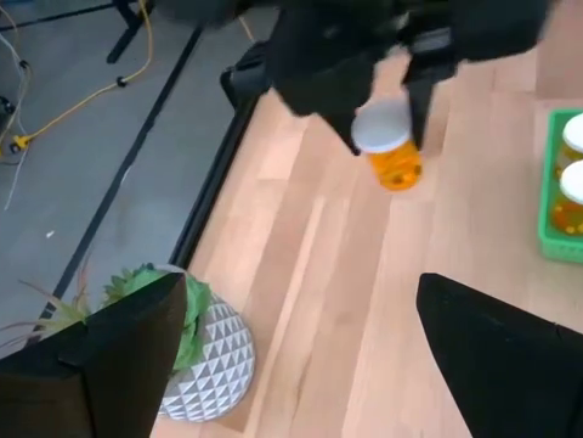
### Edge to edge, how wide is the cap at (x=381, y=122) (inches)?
1.6in

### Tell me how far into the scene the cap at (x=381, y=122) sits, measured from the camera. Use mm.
287mm

